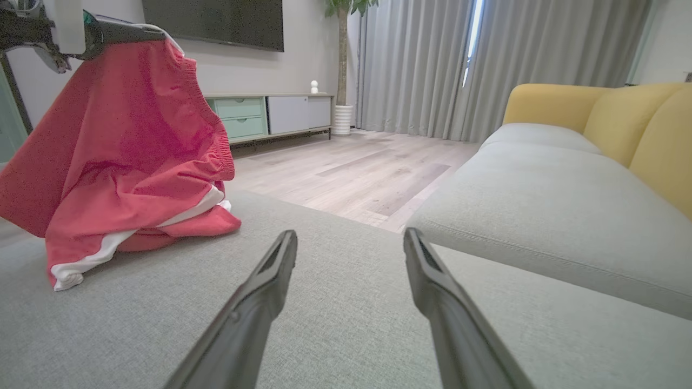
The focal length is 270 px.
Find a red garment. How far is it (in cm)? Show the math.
Location: (121, 160)
Edges: (78, 69), (137, 247)
Size in pixels = sqrt((137 - 78)^2 + (247 - 69)^2) = 188 px
Physical size: about 20.3 cm
Depth = focal length * physical size / size in pixels = 270 * 20.3 / 188 = 29.2 cm
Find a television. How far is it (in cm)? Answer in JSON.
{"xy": [231, 22], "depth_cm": 210.4}
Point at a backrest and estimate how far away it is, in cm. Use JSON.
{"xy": [625, 107], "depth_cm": 126.0}
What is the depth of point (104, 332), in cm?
21.1
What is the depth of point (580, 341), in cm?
21.3
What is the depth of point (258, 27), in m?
2.294
